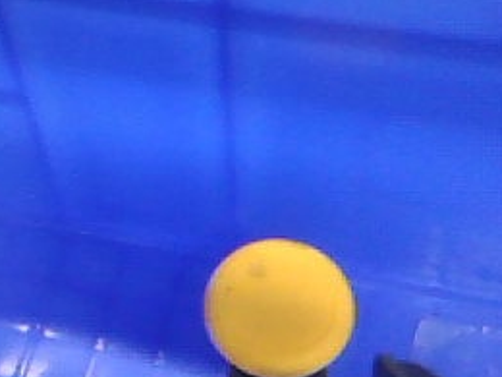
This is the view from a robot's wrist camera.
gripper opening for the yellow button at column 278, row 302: 3.8 centimetres
